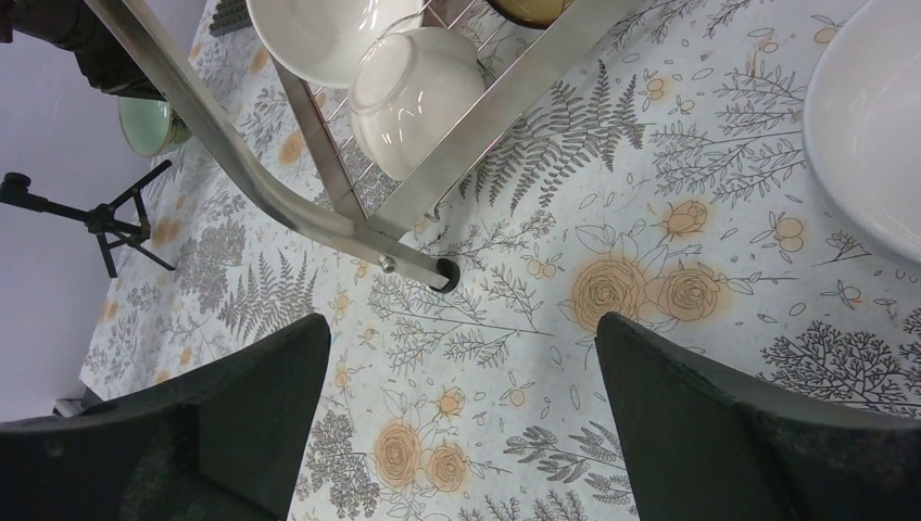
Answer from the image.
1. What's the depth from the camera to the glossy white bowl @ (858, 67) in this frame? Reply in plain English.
Looks like 16.6 cm.
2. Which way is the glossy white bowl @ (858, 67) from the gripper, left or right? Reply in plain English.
Right.
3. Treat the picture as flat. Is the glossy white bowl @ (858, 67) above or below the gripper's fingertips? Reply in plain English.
The glossy white bowl @ (858, 67) appears above the gripper's fingertips in the picture.
